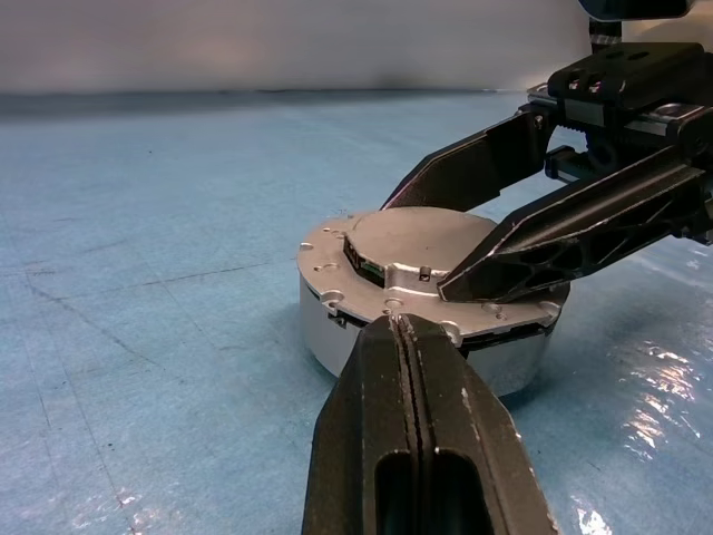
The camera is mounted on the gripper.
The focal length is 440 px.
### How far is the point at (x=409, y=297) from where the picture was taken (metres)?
~0.132 m

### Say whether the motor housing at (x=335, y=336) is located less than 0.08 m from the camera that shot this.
no

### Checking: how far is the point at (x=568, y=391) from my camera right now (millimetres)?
~162 mm

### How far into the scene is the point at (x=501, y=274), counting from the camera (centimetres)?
~12.5 cm

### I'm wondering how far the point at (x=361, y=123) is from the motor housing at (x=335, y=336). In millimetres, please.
~398 mm

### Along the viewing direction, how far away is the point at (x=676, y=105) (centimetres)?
~13.8 cm

